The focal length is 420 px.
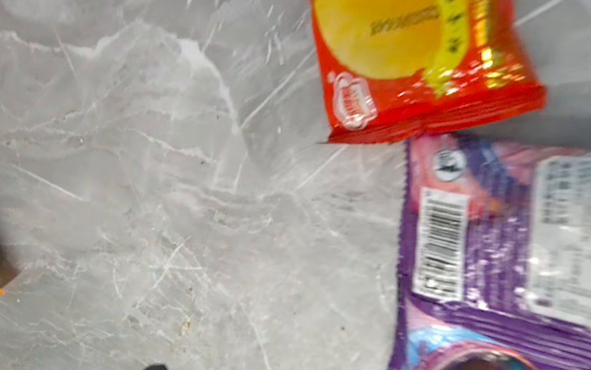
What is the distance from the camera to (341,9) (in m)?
0.154

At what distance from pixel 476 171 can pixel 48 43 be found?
248 millimetres

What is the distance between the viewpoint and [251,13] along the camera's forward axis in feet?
0.631

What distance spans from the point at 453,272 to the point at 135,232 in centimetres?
17.4

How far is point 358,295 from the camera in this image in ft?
0.603

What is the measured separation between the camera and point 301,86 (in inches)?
7.26

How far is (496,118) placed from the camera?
0.132 metres

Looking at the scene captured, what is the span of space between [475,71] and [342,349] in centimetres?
12.6

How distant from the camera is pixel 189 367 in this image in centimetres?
24.1

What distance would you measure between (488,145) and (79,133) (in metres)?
0.223

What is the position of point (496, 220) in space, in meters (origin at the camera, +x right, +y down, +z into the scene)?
(0.068, 0.011, 0.130)

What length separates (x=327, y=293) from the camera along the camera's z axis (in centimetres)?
19.1

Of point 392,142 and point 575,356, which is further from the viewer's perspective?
point 392,142

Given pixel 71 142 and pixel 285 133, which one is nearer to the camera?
pixel 285 133

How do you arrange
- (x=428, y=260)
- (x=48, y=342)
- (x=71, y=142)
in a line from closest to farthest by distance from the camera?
1. (x=428, y=260)
2. (x=71, y=142)
3. (x=48, y=342)

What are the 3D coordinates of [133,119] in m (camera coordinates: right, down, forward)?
(-0.081, -0.033, 0.238)

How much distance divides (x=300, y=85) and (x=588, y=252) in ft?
0.415

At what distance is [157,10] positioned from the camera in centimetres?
22.0

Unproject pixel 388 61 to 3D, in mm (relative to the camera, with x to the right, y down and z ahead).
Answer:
(34, -42, 146)

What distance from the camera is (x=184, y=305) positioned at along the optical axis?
0.777ft

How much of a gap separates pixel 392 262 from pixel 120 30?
0.178 metres

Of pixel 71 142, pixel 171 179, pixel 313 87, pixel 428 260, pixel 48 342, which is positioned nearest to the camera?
pixel 428 260

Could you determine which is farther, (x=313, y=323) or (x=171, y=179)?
(x=171, y=179)
